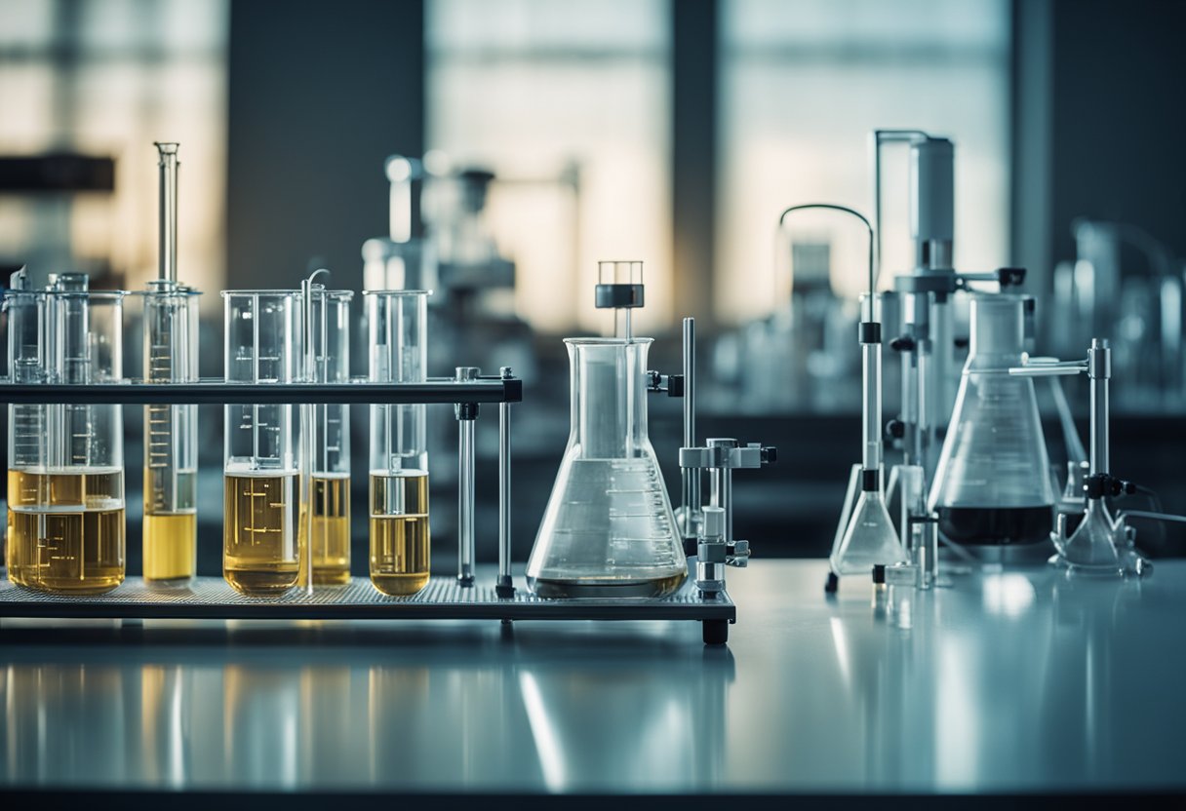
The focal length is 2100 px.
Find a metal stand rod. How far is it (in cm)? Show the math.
Position in the image: (504, 497)
Opposite edges: (504, 366), (504, 595)
Span in the image = 595 - 366 = 229 px
Physical span ~ 12.5 cm
Depth = focal length * physical span / span in the image = 2100 * 12.5 / 229 = 114.6 cm
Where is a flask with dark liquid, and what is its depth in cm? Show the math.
Position in the image: (994, 440)
Opposite edges: (994, 544), (997, 293)
Span in the image = sqrt((997 - 994)**2 + (544 - 293)**2) = 251 px
Physical span ~ 15.6 cm
Depth = focal length * physical span / span in the image = 2100 * 15.6 / 251 = 130.5 cm
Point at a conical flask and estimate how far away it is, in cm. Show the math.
Position in the image: (608, 487)
Opposite edges: (605, 595), (610, 338)
Span in the image = sqrt((610 - 605)**2 + (595 - 338)**2) = 257 px
Physical span ~ 13.8 cm
Depth = focal length * physical span / span in the image = 2100 * 13.8 / 257 = 112.8 cm
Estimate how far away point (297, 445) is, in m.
1.16
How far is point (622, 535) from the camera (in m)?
1.12
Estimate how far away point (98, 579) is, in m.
1.15
